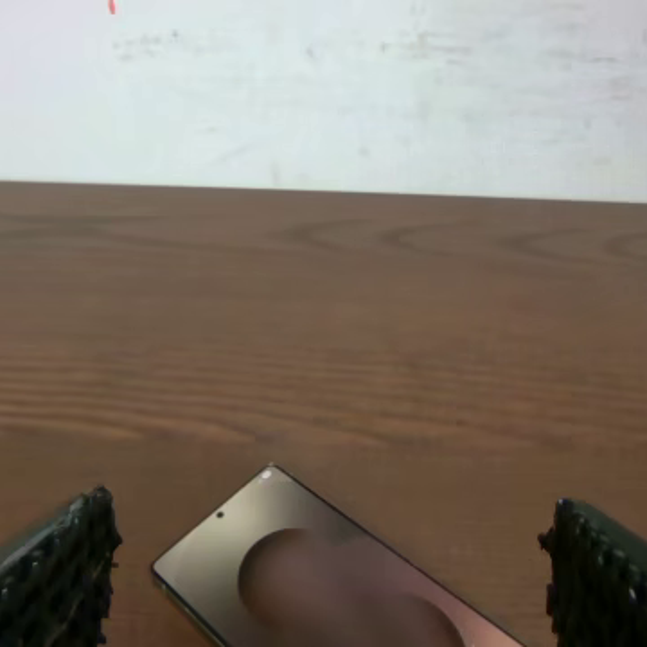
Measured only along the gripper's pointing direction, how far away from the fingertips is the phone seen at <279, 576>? 10.5 centimetres
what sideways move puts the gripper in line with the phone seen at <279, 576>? 2.8 centimetres to the left
